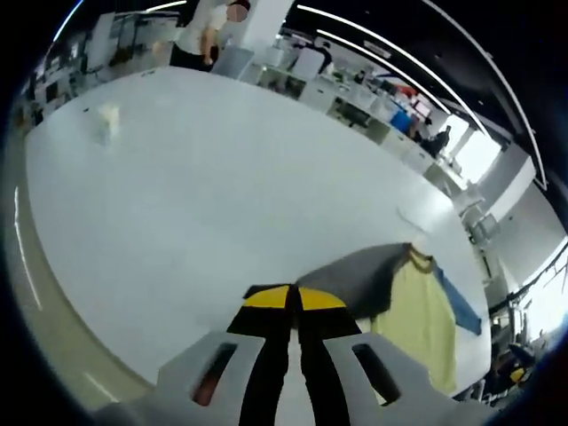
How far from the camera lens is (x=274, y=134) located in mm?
565

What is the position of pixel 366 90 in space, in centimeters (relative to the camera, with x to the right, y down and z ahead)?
(89.9, -141.0, 183.2)

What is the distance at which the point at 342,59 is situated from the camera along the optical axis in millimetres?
5090

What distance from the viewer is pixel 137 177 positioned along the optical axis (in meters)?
0.28

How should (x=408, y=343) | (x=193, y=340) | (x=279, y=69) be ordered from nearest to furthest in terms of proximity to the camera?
(x=193, y=340)
(x=408, y=343)
(x=279, y=69)

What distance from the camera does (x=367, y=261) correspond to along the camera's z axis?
0.35 metres

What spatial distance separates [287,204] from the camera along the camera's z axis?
1.236ft

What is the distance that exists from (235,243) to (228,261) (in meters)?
0.03

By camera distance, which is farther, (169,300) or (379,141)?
(379,141)

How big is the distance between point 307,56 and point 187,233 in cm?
238.0

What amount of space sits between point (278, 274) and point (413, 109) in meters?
5.75

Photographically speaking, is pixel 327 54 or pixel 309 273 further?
pixel 327 54

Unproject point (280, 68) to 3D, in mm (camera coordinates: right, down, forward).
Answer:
(-138, -1761, 1915)

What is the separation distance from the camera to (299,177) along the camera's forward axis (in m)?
0.45

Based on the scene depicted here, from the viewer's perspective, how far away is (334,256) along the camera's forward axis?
33.4 cm

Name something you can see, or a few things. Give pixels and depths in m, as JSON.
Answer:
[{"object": "white table", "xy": [195, 187], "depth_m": 0.318}, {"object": "grey sleeve", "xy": [359, 276], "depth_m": 0.320}]

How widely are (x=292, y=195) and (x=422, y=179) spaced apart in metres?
0.99

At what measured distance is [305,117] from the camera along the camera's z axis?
0.79 metres
